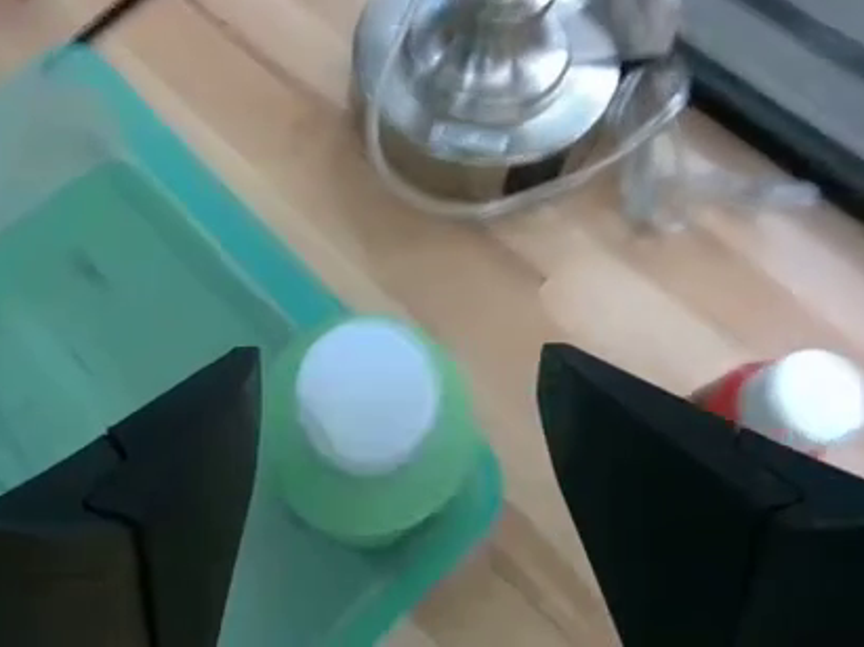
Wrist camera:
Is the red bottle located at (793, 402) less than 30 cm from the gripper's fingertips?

yes

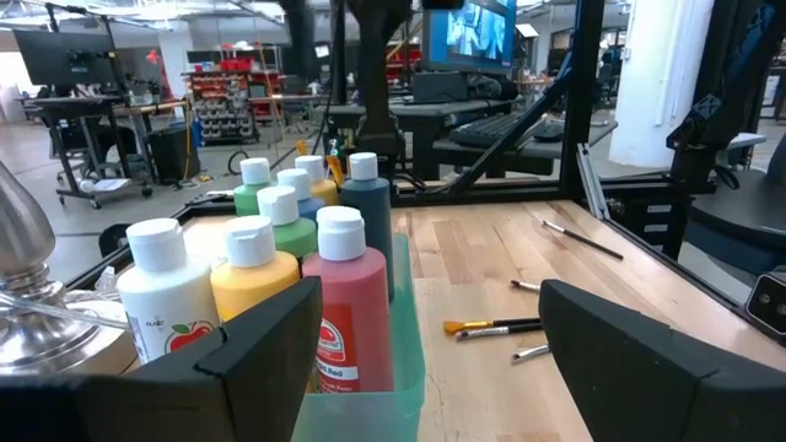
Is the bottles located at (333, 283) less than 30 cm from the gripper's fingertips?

yes

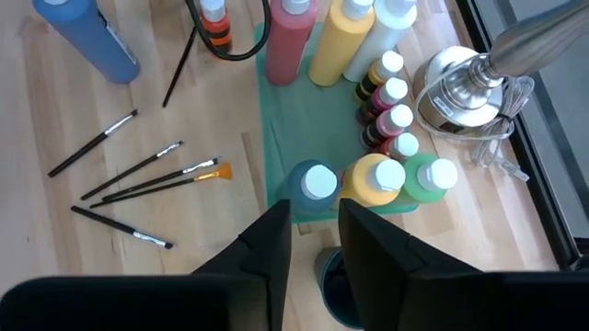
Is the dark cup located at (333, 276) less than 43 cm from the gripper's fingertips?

yes

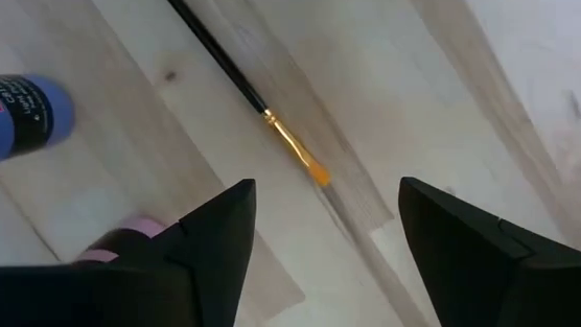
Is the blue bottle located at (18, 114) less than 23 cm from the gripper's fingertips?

yes

